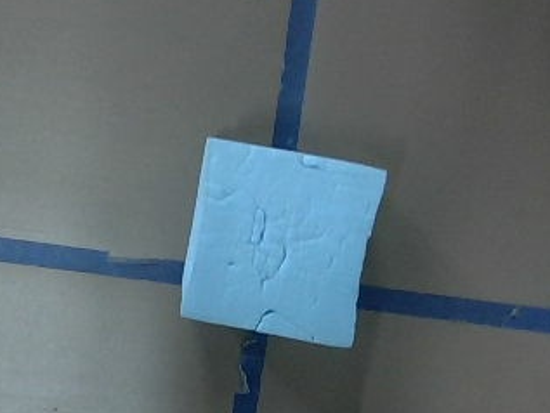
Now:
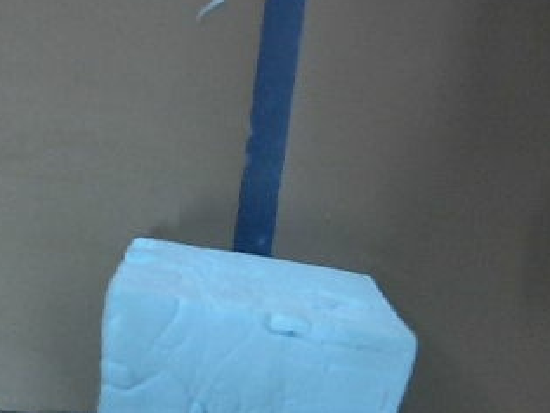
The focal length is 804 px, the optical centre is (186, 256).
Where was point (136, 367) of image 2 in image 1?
[225, 186]
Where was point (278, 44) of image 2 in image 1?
[303, 13]
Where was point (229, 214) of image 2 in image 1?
[269, 123]
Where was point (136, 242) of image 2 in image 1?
[210, 139]
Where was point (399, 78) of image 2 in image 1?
[380, 36]
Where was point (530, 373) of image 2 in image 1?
[465, 232]
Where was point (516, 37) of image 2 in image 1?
[453, 11]
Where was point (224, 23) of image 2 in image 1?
[269, 0]
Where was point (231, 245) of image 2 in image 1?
[270, 145]
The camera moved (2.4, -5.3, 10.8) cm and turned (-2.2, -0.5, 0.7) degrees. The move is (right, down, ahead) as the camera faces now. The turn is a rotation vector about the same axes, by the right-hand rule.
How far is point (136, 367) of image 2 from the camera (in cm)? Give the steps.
In image 1: (225, 186)
Lens distortion: small
Corrected for the turn = (225, 186) rotated by (2.2, 0.5, -0.7) degrees = (231, 154)
Disparity in y = 154 - 367 = -213 px
Pixels from centre = 154 - 256 = -102 px
Depth = (focal length * move down - pixels from centre * move ahead) / disparity = (804 * (-5.3) - (-102) * 10.8) / (-213) = (-4261.2 - (-1101.6)) / (-213) = -3159.6 / (-213) = 14.8 cm
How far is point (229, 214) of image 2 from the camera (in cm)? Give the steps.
In image 1: (269, 123)
Lens distortion: small
Corrected for the turn = (269, 123) rotated by (2.2, 0.5, -0.7) degrees = (275, 90)
Disparity in y = 90 - 214 = -124 px
Pixels from centre = 90 - 256 = -166 px
Depth = (focal length * move down - pixels from centre * move ahead) / disparity = (804 * (-5.3) - (-166) * 10.8) / (-124) = (-4261.2 - (-1792.8)) / (-124) = -2468.4 / (-124) = 19.9 cm
